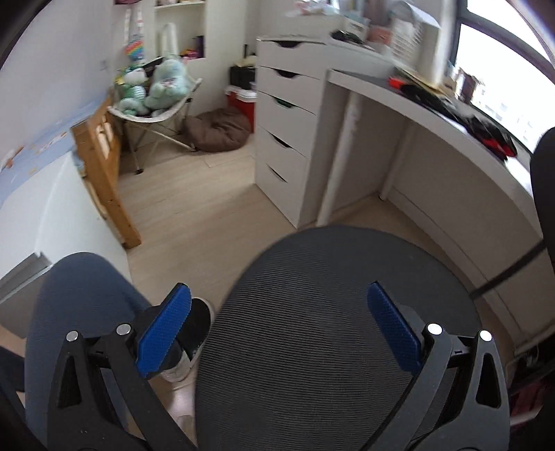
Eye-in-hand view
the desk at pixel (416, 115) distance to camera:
304mm
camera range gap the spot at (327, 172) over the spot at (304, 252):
461mm
